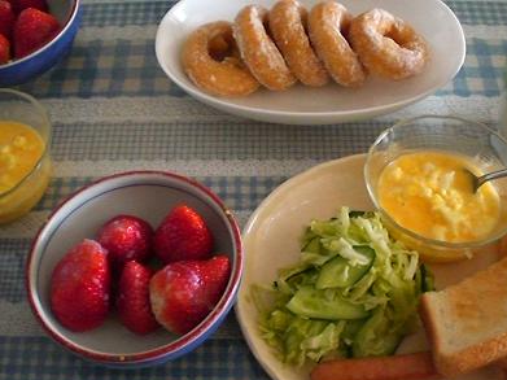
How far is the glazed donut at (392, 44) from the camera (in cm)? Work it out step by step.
Edge pixels: (350, 43), (425, 43)
Physical size ≈ 6.1 cm
Apparent size = 425 − 350 = 75 px
Focal length ≈ 660 px
Distance = focal length × physical size ÷ apparent size = 660 × 6.1 ÷ 75 = 53.7 cm
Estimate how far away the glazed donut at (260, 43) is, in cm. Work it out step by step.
Edge pixels: (244, 8), (283, 90)
Physical size ≈ 7.3 cm
Apparent size = √((283 − 244)² + (90 − 8)²) = 91 px
Distance = focal length × physical size ÷ apparent size = 660 × 7.3 ÷ 91 = 52.9 cm
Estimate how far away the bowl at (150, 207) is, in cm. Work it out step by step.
Edge pixels: (26, 267), (242, 267)
Physical size ≈ 14.4 cm
Apparent size = 242 − 26 = 216 px
Distance = focal length × physical size ÷ apparent size = 660 × 14.4 ÷ 216 = 44.0 cm
